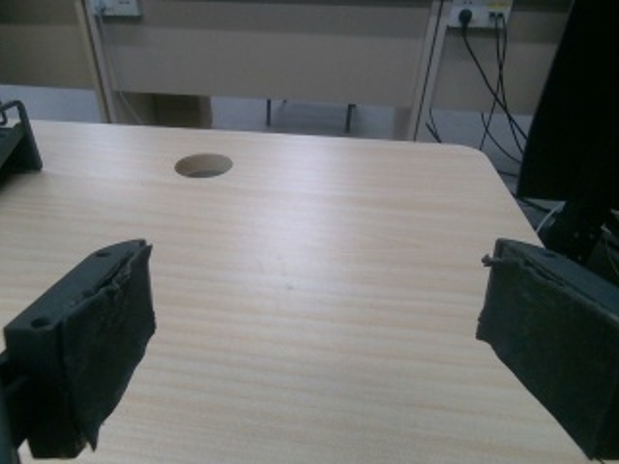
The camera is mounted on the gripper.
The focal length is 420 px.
In the actual world, the spot at pixel (316, 147) is how far from the spot at pixel (451, 87)?

126.8 centimeters

Hey, which is nearer the camera, the spot at pixel (316, 147) or the spot at pixel (594, 176)?

the spot at pixel (316, 147)

Tell me the distance between the camera and the spot at pixel (451, 87).

149.8 centimeters

Identify whichever of the spot at pixel (105, 192) and the spot at pixel (596, 111) lies farther from the camera.

the spot at pixel (596, 111)

The spot at pixel (610, 234) or the spot at pixel (2, 287): which one is farther away from the camera?

the spot at pixel (610, 234)

